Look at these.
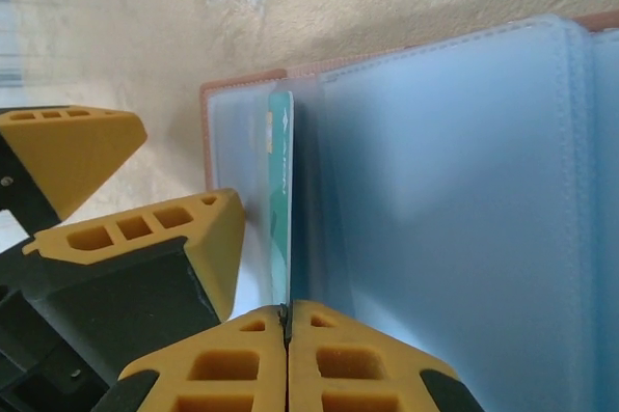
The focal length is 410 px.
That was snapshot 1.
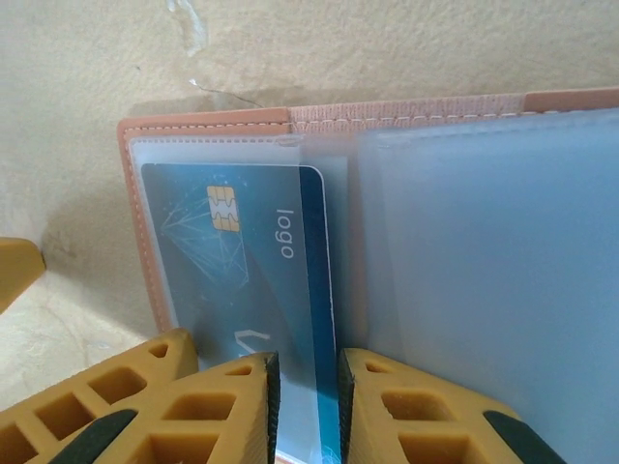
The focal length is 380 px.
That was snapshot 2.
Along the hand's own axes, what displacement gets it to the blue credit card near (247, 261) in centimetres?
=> 1.6 cm left / 2.3 cm up / 1.1 cm forward.
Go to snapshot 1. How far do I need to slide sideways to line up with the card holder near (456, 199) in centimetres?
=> 3.5 cm right.
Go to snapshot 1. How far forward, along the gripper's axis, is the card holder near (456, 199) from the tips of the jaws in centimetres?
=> 0.6 cm.
